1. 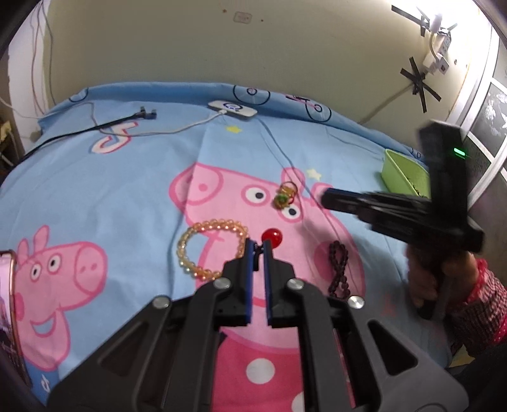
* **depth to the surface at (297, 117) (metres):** 0.398
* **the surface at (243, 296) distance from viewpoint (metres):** 0.075
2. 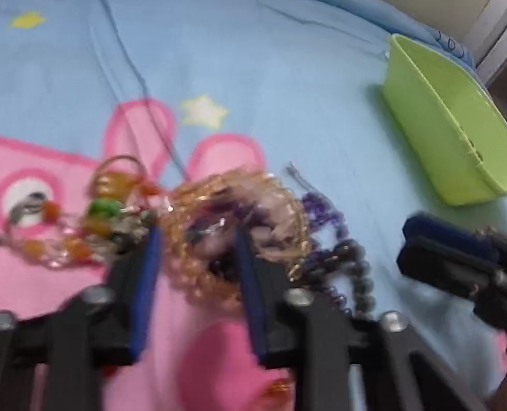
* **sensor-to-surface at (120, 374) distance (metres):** 0.099
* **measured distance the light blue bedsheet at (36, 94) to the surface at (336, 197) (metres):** 0.180
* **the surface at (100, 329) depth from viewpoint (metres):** 0.068
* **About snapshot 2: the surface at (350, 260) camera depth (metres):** 0.151
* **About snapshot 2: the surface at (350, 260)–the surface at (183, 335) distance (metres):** 0.085
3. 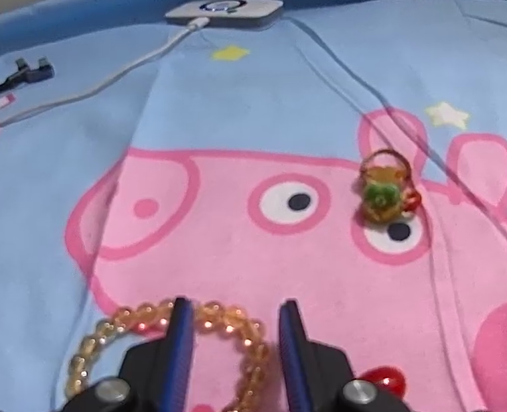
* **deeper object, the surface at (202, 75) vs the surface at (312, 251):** surface at (202, 75)
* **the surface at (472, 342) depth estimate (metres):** 0.118
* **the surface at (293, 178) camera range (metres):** 0.180
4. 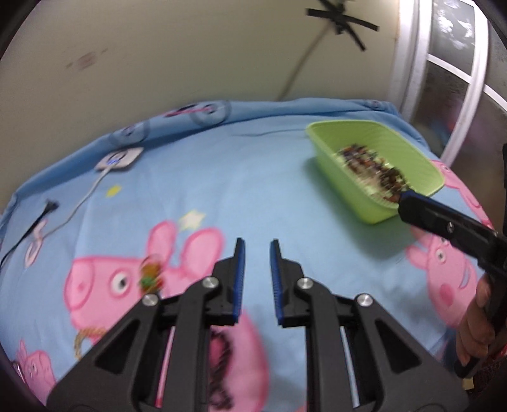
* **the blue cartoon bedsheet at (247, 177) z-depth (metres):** 0.250
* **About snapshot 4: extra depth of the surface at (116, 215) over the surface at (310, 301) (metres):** 0.140
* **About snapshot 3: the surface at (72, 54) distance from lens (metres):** 0.313
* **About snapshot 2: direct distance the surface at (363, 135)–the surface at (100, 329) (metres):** 0.214
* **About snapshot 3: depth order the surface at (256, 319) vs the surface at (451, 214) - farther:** surface at (451, 214)
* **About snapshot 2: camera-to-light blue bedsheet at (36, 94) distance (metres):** 0.135
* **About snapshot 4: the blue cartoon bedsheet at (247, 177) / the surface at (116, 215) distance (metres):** 0.182
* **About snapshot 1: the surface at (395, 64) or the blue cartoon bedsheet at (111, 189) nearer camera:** blue cartoon bedsheet at (111, 189)
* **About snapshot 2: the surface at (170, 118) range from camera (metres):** 0.162
